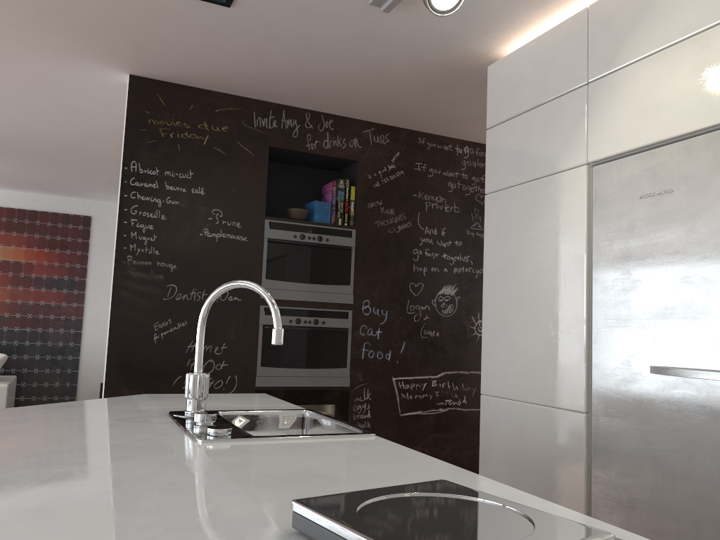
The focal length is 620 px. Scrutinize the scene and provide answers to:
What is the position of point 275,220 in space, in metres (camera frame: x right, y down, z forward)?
(-0.50, -0.29, 3.67)

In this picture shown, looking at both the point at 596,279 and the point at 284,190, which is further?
the point at 284,190

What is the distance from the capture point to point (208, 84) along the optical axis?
3.48 m

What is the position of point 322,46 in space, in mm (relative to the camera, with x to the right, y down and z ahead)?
(-178, -1061, 2955)

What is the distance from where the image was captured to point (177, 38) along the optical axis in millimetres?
2936

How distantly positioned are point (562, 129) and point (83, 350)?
5.98m

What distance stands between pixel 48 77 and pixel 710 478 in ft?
11.9

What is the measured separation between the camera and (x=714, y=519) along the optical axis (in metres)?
1.78

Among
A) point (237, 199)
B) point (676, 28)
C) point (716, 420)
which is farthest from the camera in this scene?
point (237, 199)

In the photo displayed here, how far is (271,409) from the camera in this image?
1.98 m

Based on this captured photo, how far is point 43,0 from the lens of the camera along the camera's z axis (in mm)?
2636

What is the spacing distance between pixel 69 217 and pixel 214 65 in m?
4.40

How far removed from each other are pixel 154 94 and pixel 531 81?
2.02 m

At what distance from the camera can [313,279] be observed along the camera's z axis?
3.74 metres

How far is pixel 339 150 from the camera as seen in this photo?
12.7ft

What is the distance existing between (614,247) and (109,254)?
609cm

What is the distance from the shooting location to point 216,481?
1.07 m

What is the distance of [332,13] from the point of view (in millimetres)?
2643

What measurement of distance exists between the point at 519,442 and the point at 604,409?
472mm

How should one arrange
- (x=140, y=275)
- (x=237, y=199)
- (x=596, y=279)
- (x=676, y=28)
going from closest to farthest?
(x=676, y=28) → (x=596, y=279) → (x=140, y=275) → (x=237, y=199)

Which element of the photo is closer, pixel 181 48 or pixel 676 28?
pixel 676 28

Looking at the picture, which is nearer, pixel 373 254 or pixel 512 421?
pixel 512 421

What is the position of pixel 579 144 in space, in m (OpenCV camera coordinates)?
(0.83, -0.48, 2.37)
